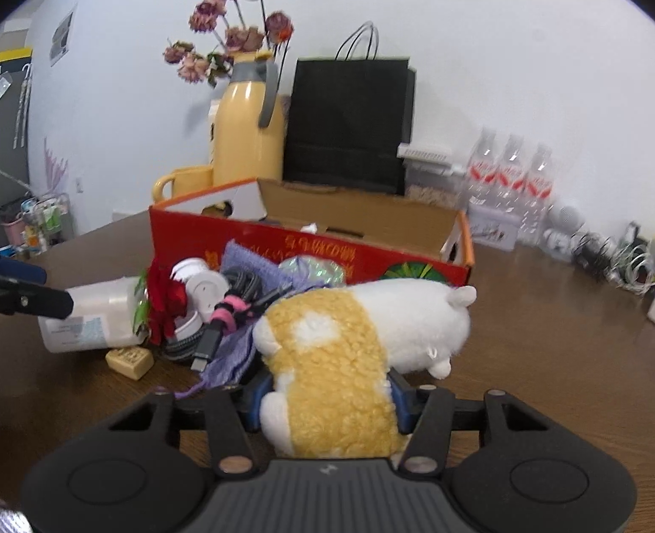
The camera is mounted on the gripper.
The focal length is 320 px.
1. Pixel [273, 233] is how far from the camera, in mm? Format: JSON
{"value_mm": 258}
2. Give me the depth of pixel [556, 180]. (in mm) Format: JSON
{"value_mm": 539}
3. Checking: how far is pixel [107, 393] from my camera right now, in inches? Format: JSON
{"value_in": 6.2}
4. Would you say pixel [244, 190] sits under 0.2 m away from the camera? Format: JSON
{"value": false}
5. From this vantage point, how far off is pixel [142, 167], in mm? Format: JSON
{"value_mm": 1014}
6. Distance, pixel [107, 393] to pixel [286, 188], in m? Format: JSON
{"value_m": 0.399}
